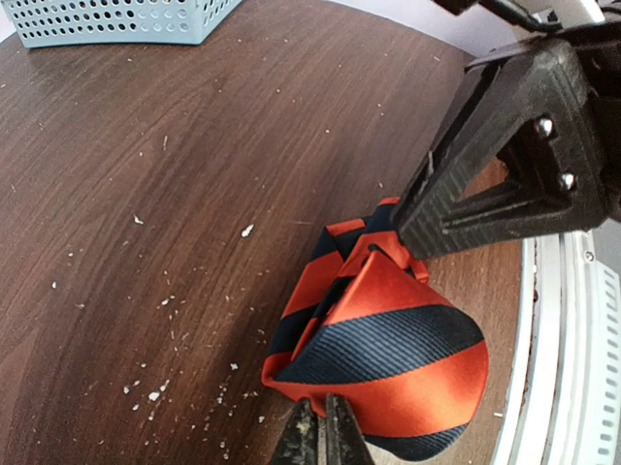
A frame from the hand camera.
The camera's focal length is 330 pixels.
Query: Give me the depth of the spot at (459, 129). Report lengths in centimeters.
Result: 11.1
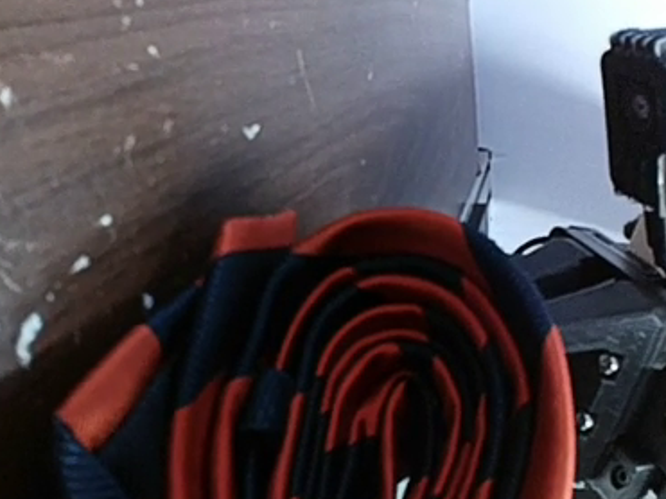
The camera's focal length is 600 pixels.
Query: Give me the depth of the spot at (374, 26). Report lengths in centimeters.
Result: 20.5
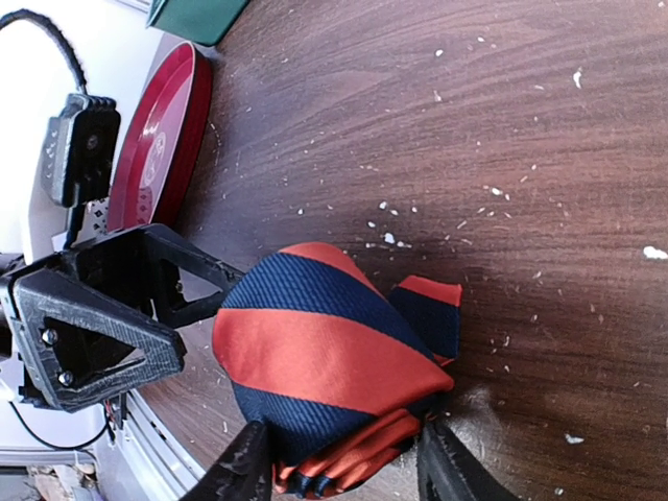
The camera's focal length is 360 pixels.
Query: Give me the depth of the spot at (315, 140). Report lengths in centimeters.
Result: 19.3
